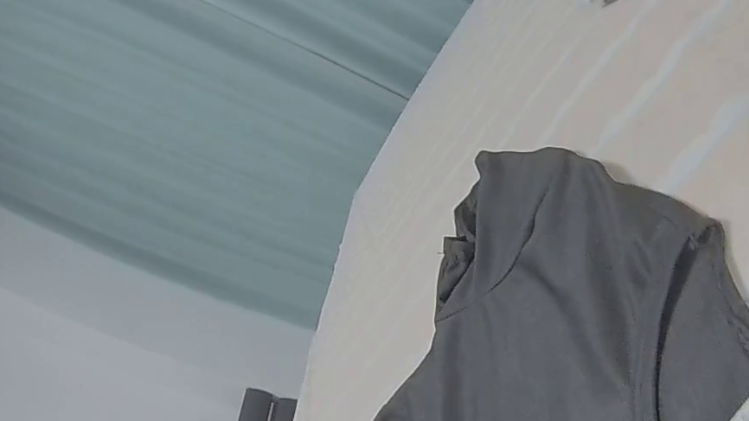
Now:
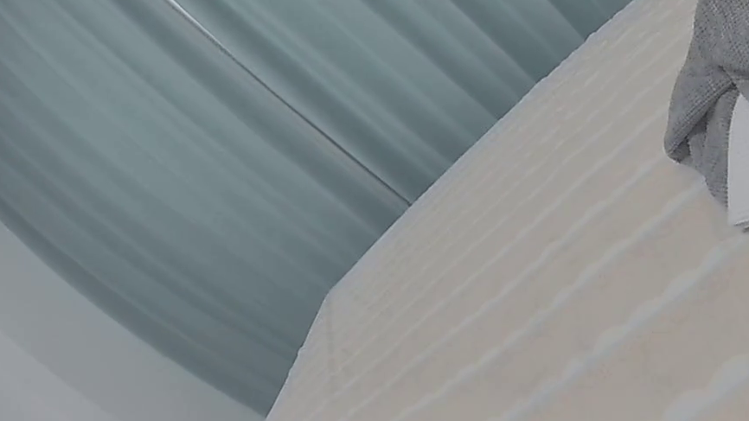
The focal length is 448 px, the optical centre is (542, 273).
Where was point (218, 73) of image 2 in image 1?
[211, 27]
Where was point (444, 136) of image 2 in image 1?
[425, 30]
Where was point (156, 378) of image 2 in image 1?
[217, 319]
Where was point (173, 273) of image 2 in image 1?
[211, 220]
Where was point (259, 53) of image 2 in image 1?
out of view
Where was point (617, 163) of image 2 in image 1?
out of view
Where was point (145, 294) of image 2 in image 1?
[190, 246]
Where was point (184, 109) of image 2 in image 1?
[187, 67]
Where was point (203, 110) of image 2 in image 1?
[205, 63]
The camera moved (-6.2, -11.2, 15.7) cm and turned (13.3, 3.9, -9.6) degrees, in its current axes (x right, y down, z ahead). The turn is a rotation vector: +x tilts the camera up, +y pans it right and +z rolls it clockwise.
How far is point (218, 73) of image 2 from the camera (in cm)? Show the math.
In image 1: (211, 27)
Lens distortion: too large to triangulate
Depth ~ 124.6 cm
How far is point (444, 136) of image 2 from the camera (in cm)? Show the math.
In image 1: (425, 30)
Lens distortion: too large to triangulate
Depth ~ 139.7 cm
